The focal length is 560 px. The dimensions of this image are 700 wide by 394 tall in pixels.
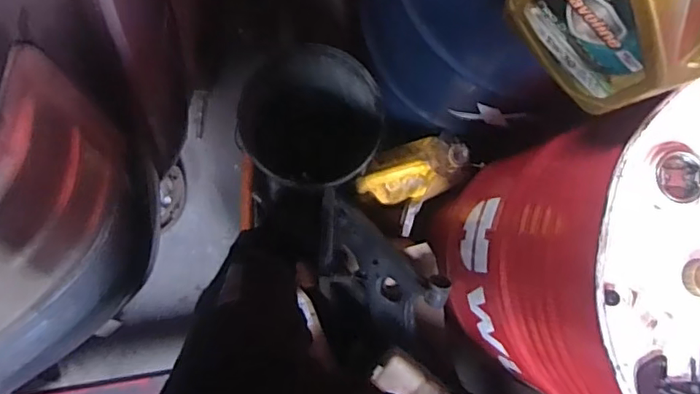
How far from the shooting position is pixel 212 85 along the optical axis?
1.521 meters

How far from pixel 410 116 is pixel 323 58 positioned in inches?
10.16

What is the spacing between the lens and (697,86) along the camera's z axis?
699 millimetres

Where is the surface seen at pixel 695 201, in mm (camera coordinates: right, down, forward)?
(420, 6, 679)

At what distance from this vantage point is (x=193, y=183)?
4.754 feet

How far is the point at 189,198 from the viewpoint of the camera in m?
1.441

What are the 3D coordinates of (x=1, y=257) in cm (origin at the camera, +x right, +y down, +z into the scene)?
(-32.1, 5.6, 51.6)

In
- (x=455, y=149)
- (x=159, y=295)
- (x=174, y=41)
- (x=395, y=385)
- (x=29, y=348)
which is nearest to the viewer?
(x=29, y=348)

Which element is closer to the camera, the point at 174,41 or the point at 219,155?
the point at 174,41

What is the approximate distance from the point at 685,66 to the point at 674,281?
291mm

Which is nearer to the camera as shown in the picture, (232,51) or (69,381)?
(69,381)

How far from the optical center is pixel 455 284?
1164 millimetres

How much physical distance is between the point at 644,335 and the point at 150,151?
0.696m

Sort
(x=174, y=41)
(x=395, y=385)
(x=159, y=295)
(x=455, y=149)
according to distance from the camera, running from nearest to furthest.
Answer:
(x=174, y=41) → (x=395, y=385) → (x=455, y=149) → (x=159, y=295)

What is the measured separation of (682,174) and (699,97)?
0.104 meters

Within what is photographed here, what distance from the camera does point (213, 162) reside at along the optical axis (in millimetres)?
1484

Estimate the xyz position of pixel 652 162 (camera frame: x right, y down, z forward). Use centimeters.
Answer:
(36.6, -4.2, 67.7)

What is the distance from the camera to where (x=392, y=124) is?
1371 millimetres

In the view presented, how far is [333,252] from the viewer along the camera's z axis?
50.32 inches

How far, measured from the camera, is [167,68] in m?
0.807

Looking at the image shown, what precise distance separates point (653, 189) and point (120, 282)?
68.4 centimetres

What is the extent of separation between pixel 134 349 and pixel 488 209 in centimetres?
95.5
